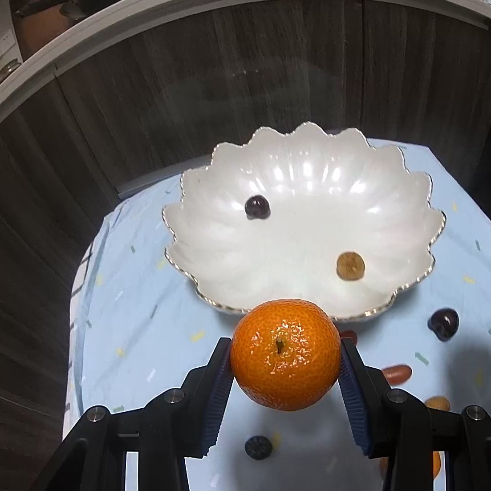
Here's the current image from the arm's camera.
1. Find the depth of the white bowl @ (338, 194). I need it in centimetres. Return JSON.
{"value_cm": 34.2}
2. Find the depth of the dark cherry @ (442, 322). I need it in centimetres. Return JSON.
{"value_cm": 21.9}
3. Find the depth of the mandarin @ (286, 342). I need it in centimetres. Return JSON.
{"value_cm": 9.6}
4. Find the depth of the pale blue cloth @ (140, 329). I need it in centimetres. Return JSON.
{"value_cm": 26.3}
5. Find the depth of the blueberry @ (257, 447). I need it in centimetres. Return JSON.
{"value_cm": 18.6}
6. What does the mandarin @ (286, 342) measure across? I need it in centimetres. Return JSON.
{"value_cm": 4.3}
